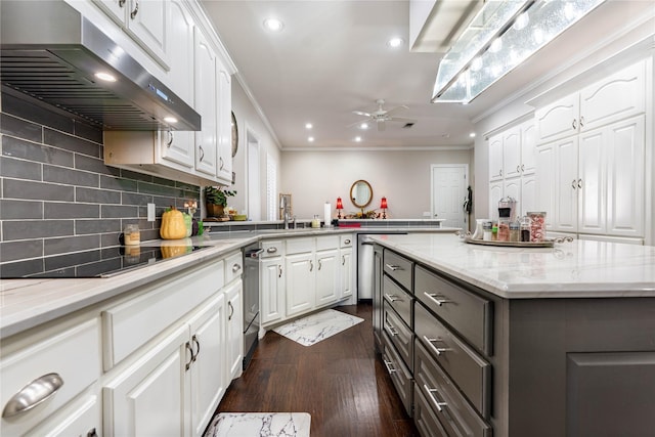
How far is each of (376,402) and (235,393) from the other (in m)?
0.83

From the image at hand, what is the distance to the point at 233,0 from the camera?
210 centimetres

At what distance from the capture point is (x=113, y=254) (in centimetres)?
123

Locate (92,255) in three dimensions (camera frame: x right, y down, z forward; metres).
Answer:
(-0.98, 0.15, 1.18)

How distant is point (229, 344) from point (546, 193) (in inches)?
132

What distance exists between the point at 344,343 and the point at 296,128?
414cm

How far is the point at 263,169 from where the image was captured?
4602 millimetres

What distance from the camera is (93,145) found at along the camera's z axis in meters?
1.36

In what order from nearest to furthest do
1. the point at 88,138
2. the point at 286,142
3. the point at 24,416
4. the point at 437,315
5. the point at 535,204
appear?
the point at 24,416, the point at 437,315, the point at 88,138, the point at 535,204, the point at 286,142

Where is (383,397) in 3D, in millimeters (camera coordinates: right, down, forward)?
(325, 1044, 1651)

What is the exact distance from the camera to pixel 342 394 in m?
1.69

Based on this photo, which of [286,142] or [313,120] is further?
[286,142]

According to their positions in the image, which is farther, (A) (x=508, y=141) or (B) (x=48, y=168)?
(A) (x=508, y=141)

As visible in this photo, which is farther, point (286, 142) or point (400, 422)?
point (286, 142)

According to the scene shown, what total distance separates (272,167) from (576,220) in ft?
14.9

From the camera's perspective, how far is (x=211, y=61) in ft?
6.71

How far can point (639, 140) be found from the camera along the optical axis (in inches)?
84.3

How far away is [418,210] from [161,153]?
637cm

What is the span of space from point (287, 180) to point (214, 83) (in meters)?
4.79

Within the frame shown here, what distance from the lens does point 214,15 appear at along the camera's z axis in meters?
2.26

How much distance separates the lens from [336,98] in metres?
3.97

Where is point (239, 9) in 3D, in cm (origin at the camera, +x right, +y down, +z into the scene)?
(-68, -162, 219)

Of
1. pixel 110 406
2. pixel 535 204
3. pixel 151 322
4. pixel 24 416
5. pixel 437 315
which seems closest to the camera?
pixel 24 416
